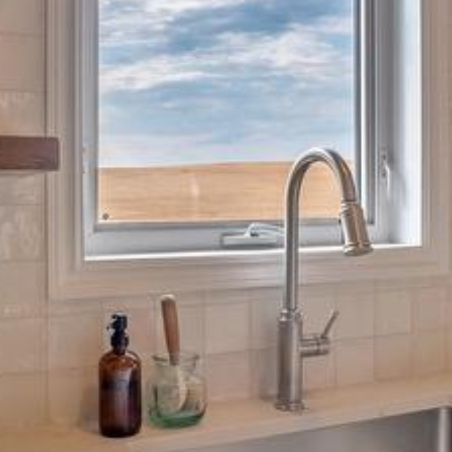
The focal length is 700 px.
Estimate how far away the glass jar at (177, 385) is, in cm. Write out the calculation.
Endpoints: (184, 353), (183, 427)
Physical span ≈ 13.2 cm
Span in pixels = sqrt((184 - 183)^2 + (427 - 353)^2) = 74 px
Distance = focal length * physical span / span in pixels = 700 * 13.2 / 74 = 124.9 cm
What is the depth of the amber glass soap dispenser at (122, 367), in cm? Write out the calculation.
Endpoints: (120, 312), (120, 437)
Physical span ≈ 21.3 cm
Span in pixels = 437 - 312 = 125 px
Distance = focal length * physical span / span in pixels = 700 * 21.3 / 125 = 119.3 cm
